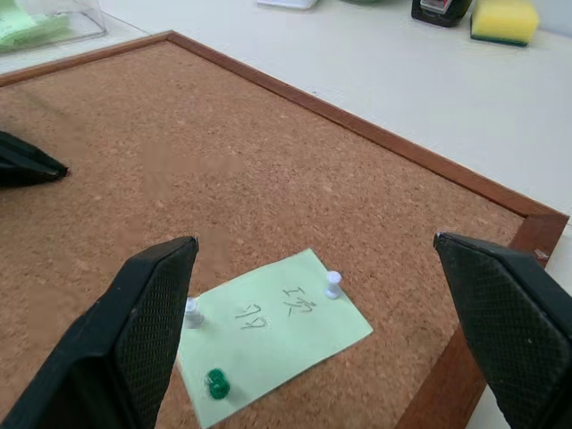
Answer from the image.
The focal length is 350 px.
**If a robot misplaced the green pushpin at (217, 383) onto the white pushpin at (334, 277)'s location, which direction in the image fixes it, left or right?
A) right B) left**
B) left

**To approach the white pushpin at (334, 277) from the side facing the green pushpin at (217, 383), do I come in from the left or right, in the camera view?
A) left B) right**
A) left

